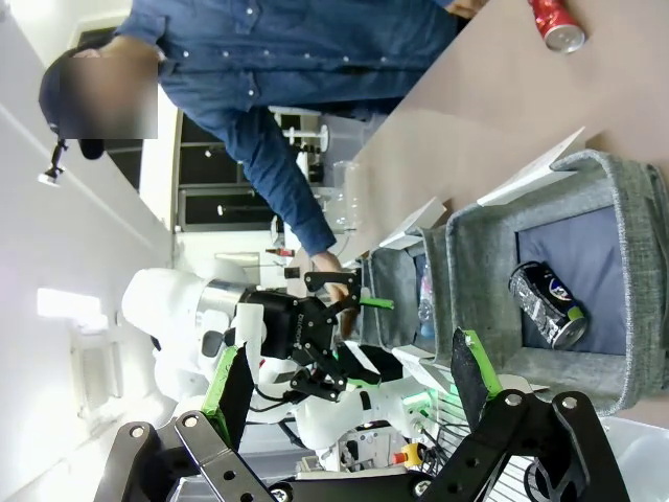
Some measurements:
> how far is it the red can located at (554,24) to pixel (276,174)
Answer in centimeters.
64.2 cm.
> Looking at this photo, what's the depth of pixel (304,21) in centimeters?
62.0 cm.
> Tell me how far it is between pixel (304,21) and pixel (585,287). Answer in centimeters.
64.1 cm.
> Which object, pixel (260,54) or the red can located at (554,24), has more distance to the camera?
Pixel (260,54).
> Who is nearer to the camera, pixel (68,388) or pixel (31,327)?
Pixel (31,327).
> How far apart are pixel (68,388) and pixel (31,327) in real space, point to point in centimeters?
56.9 cm.
